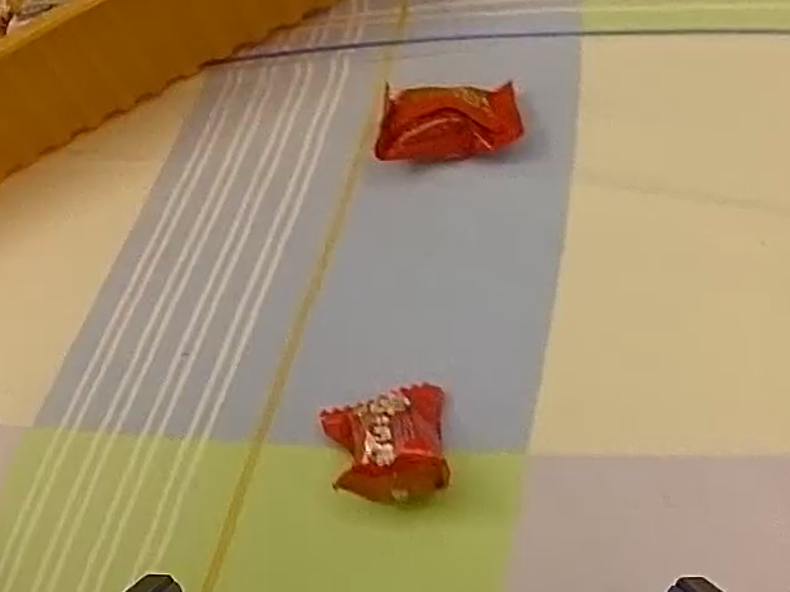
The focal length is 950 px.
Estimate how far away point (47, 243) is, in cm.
31.8
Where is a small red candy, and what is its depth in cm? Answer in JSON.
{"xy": [388, 436], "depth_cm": 21.5}
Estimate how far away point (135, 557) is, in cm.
23.2
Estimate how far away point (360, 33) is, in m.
0.353
